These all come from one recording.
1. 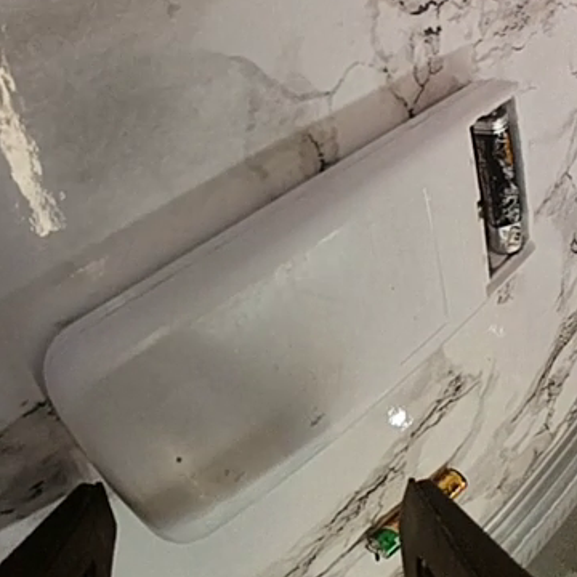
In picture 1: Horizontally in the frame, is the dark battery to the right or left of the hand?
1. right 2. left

1

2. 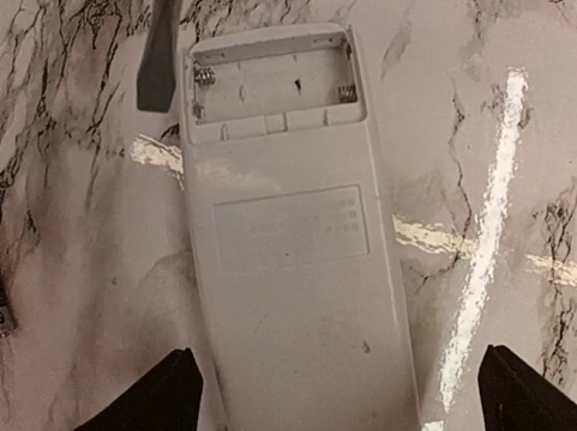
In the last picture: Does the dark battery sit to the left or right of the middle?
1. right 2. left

2

